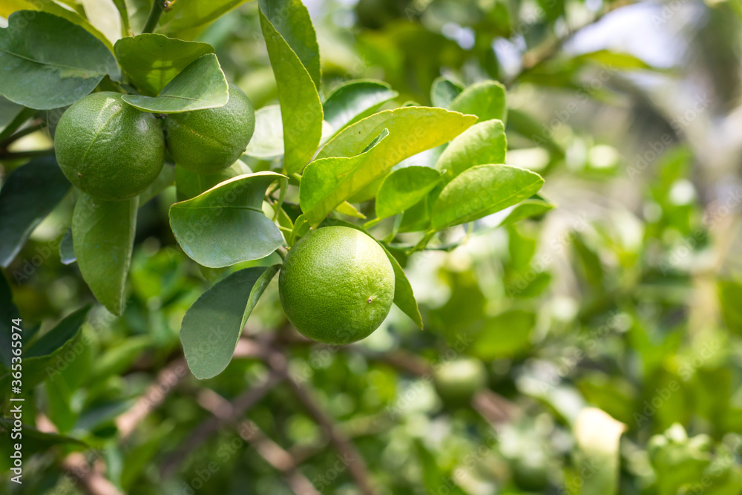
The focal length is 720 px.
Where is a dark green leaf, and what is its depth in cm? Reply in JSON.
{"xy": [104, 246], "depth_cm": 33.6}
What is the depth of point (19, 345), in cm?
38.8
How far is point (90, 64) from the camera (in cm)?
32.3
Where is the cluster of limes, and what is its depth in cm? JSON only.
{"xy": [142, 142], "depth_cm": 29.7}
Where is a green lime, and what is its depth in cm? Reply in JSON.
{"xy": [336, 286], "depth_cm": 29.3}
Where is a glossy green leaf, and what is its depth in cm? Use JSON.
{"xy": [400, 133], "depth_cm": 29.2}
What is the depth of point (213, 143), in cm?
29.6
